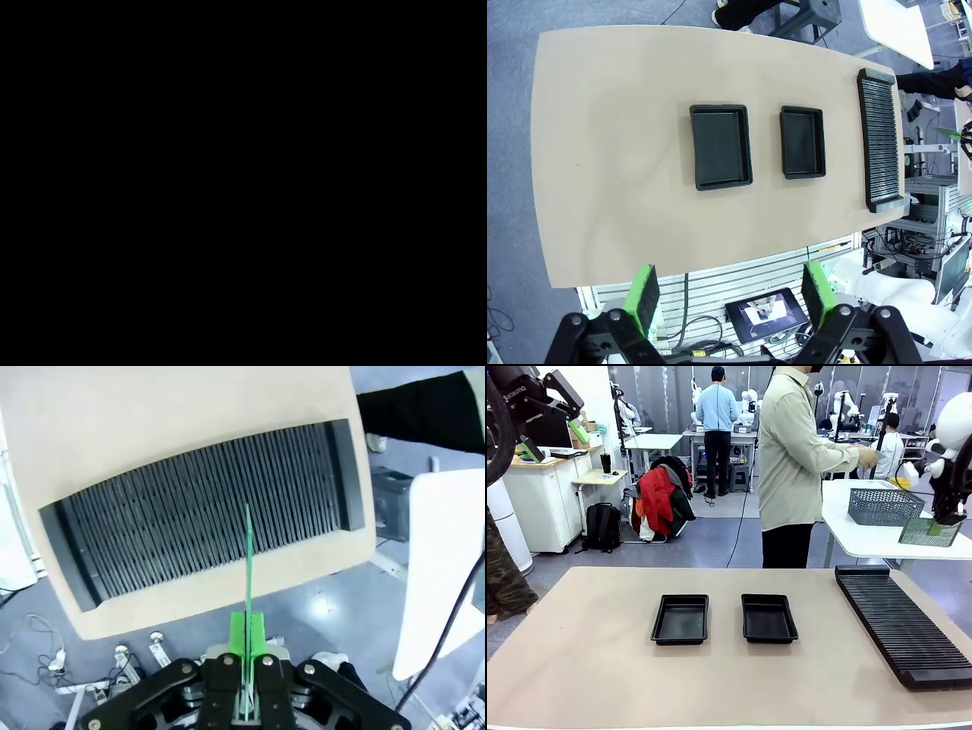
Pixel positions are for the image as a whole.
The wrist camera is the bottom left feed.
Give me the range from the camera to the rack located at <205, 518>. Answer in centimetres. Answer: 39.3 centimetres
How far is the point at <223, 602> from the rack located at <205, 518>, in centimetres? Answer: 15.6 centimetres
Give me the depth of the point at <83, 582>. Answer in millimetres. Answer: 364 millimetres
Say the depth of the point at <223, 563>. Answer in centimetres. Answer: 42.2 centimetres
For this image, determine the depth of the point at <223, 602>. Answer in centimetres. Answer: 46.5 centimetres
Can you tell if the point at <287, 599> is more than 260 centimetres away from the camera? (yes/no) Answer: No
